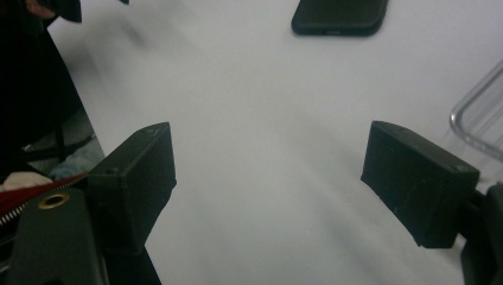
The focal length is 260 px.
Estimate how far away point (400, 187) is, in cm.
8.5
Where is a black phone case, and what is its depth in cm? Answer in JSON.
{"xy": [324, 17], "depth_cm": 22.5}
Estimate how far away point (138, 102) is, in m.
0.28
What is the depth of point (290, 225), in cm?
16.8
